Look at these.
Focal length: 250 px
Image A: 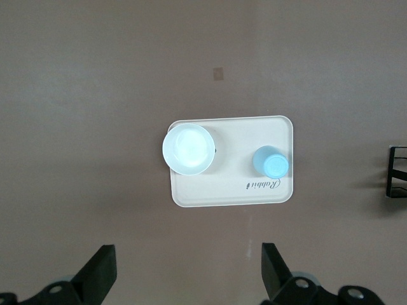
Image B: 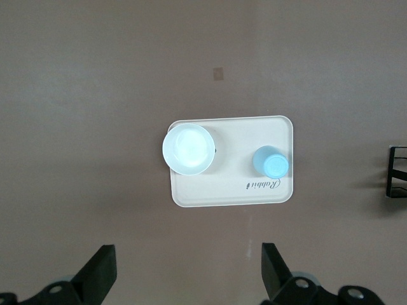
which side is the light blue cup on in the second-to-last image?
Right.

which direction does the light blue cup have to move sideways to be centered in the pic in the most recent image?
Left.

